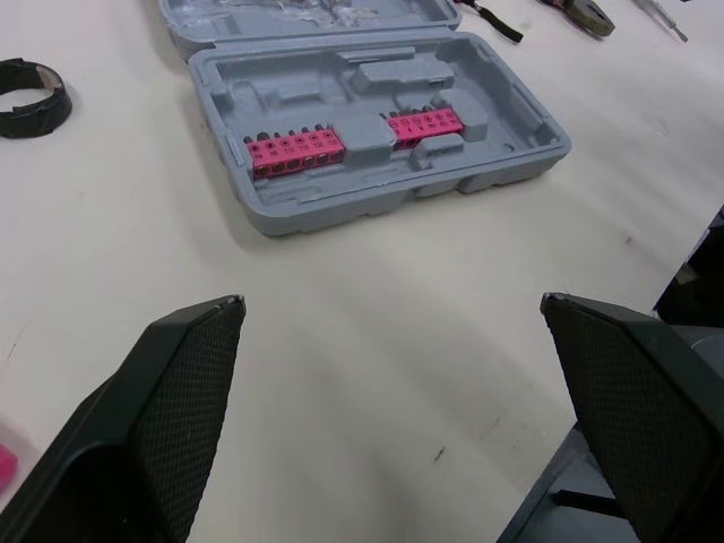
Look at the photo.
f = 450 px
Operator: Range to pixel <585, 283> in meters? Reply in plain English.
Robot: Relative to the camera, pixel <585, 283> sits at a depth of 0.224m.
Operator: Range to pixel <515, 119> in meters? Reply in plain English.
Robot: Relative to the camera, pixel <515, 119> sits at a depth of 0.277m.
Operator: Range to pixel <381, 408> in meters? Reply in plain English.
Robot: Relative to the camera, pixel <381, 408> sits at a depth of 0.173m.
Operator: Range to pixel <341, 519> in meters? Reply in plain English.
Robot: Relative to the camera, pixel <341, 519> sits at a depth of 0.151m.
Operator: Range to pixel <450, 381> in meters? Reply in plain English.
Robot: Relative to the camera, pixel <450, 381> sits at a depth of 0.184m.
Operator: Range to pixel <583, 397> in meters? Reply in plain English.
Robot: Relative to the camera, pixel <583, 397> sits at a depth of 0.086m.
